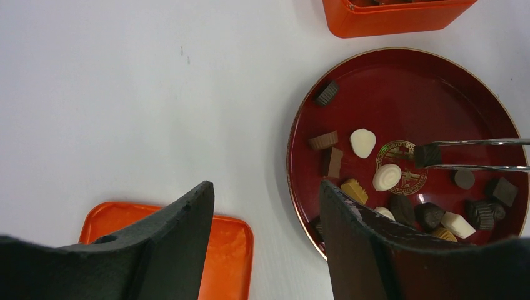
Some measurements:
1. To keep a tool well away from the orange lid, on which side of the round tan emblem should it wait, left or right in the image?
right
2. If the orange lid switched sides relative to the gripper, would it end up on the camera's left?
no
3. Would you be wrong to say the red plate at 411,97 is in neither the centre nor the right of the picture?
yes
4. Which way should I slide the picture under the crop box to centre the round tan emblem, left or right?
left
